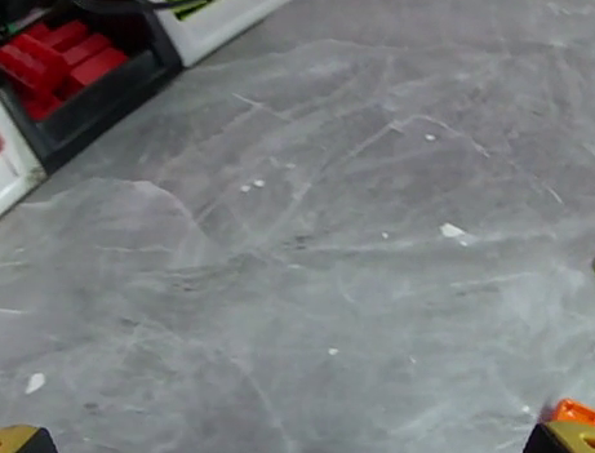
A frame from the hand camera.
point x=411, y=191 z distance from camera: 33 centimeters
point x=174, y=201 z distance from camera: 32 centimeters
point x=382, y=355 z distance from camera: 27 centimeters
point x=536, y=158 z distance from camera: 35 centimeters
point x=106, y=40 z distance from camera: 36 centimeters
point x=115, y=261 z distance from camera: 30 centimeters
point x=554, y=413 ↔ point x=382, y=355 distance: 10 centimeters
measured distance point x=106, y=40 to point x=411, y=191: 24 centimeters
